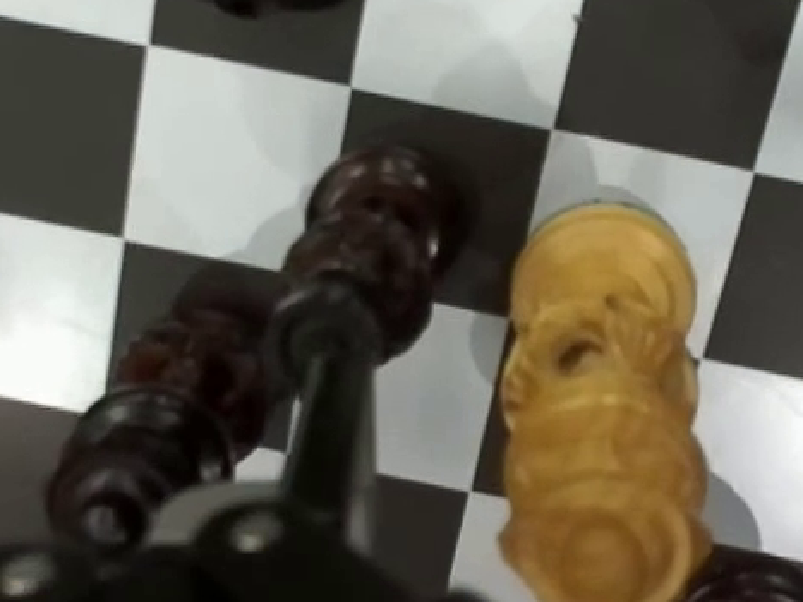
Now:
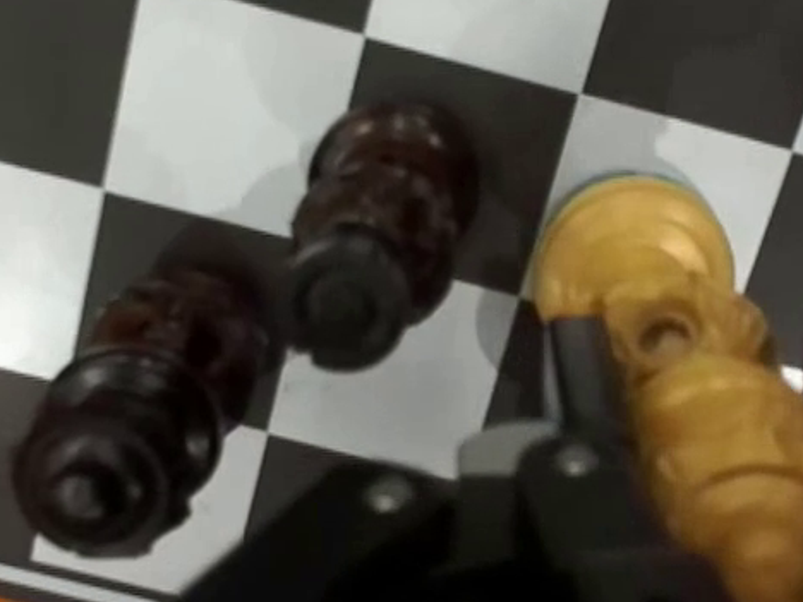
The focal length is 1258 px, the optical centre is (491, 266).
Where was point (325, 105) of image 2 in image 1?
[320, 152]
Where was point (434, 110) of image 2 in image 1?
[419, 153]
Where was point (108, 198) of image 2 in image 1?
[129, 246]
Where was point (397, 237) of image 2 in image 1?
[373, 280]
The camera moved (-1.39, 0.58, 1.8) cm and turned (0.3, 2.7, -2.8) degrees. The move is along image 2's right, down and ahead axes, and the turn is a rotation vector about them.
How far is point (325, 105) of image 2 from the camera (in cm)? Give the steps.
In image 1: (320, 152)
Lens distortion: small
Corrected for the turn = (320, 152) rotated by (-0.3, -2.7, 2.8) degrees = (265, 148)
Disparity in x = 265 − 325 = -60 px
Pixels from centre = 265 − 491 = -226 px
Depth = (focal length × move right − pixels from centre × move ahead) / disparity = (1258 × (-1.39) − (-226) × 1.8) / (-60) = (-1748.62 − (-406.8)) / (-60) = -1341.82 / (-60) = 22.4 cm
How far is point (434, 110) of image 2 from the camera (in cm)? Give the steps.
In image 1: (419, 153)
Lens distortion: small
Corrected for the turn = (419, 153) rotated by (-0.3, -2.7, 2.8) degrees = (365, 154)
Disparity in x = 365 − 434 = -69 px
Pixels from centre = 365 − 491 = -126 px
Depth = (focal length × move right − pixels from centre × move ahead) / disparity = (1258 × (-1.39) − (-126) × 1.8) / (-69) = (-1748.62 − (-226.8)) / (-69) = -1521.82 / (-69) = 22.1 cm
